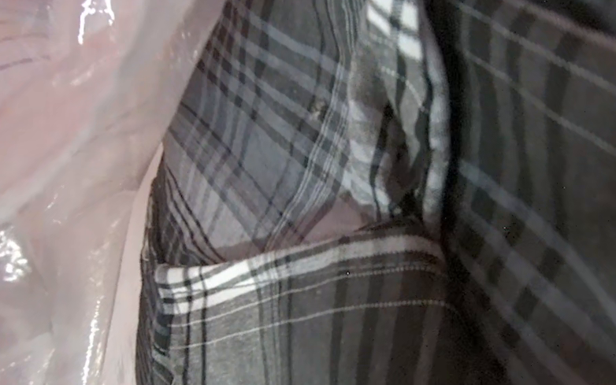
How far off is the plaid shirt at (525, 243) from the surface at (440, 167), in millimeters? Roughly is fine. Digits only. 24
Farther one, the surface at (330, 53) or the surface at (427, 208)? surface at (330, 53)
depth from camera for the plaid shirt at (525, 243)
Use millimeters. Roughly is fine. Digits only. 98
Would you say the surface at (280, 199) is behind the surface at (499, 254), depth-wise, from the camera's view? Yes.
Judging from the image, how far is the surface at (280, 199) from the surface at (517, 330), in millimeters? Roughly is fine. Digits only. 86
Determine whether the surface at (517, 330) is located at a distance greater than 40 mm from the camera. Yes.
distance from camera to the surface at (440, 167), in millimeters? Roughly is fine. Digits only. 111
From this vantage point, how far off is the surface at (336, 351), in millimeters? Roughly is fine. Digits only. 120
